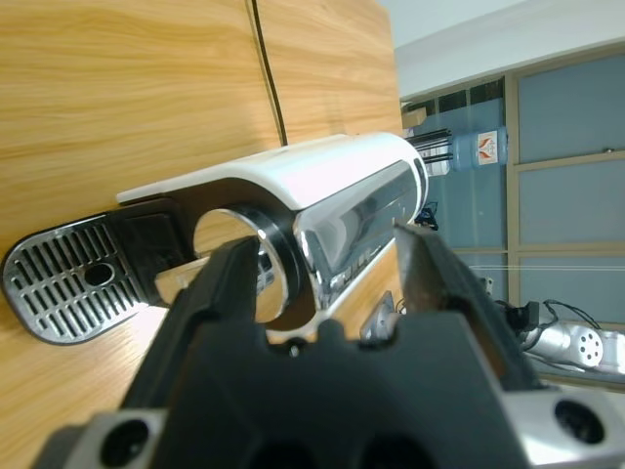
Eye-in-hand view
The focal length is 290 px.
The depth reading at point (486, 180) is 2582 millimeters.
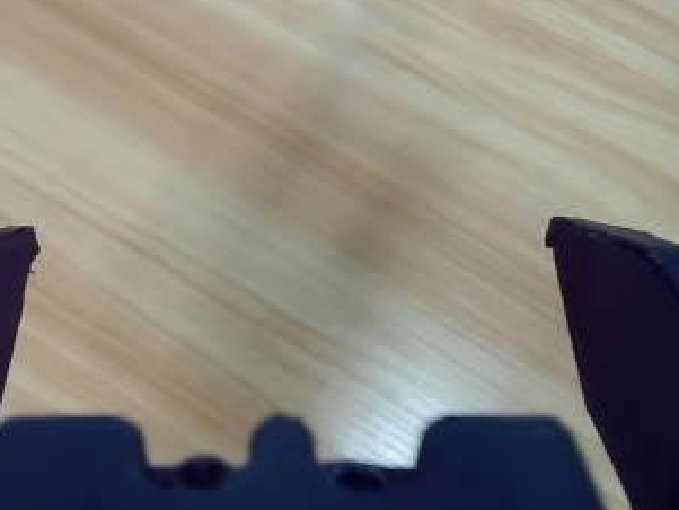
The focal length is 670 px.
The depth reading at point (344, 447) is 314 millimeters.
